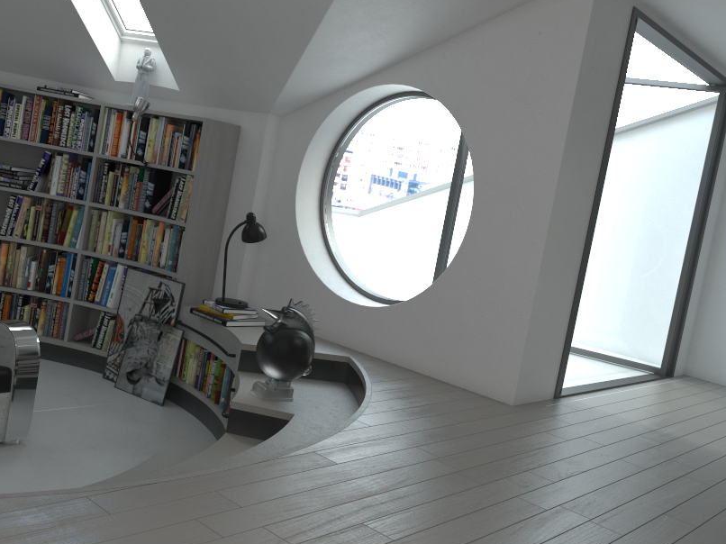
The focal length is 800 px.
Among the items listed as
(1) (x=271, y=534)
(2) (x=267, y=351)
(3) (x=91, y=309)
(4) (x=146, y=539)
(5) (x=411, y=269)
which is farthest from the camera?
(5) (x=411, y=269)

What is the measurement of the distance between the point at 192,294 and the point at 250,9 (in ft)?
7.15

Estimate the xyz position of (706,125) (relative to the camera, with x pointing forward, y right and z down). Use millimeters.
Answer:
(26786, 11366, -4856)

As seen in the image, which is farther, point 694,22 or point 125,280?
point 125,280

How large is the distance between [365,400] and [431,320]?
1017mm

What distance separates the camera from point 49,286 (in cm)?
616

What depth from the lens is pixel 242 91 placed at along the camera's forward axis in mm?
5642

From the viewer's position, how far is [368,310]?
526cm

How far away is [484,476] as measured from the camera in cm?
327

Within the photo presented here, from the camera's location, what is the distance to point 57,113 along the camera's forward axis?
19.7 feet

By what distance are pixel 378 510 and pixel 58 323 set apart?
4275mm

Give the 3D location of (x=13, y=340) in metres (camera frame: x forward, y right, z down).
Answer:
(4.32, -1.92, 0.38)

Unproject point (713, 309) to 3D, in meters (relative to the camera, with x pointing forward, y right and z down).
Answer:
(6.81, 2.92, 0.31)

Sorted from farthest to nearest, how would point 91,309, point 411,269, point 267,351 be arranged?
point 411,269 → point 91,309 → point 267,351

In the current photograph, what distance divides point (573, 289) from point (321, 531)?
9.53 feet

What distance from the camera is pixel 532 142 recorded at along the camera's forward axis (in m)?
4.56

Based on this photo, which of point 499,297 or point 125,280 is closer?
point 499,297

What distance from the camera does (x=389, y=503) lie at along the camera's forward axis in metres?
2.78

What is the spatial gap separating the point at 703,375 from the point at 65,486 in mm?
5197

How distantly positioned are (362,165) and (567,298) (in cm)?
3104

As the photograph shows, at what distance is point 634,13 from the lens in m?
4.76

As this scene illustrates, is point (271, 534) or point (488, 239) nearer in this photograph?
point (271, 534)

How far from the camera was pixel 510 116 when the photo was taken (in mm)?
4656
